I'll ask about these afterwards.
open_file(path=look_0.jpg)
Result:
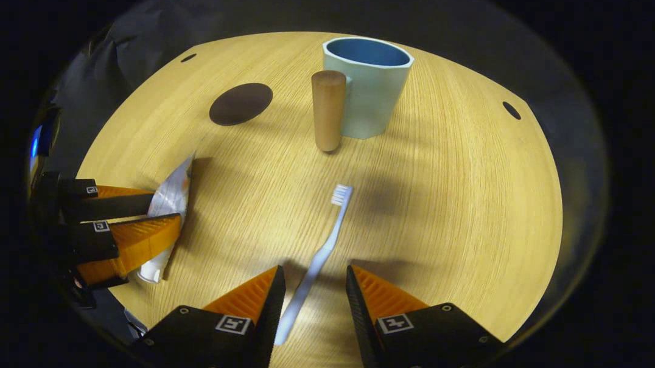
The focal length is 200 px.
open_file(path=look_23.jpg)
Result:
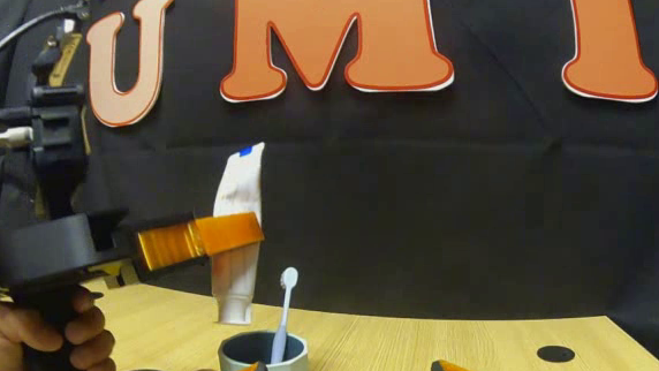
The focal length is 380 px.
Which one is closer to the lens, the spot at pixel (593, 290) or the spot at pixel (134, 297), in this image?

The spot at pixel (593, 290).

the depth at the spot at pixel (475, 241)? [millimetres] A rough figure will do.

495 millimeters.

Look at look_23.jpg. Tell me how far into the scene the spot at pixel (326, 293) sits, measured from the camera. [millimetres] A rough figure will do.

593 millimeters.

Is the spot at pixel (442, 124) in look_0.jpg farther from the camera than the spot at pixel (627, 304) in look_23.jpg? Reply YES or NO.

NO.

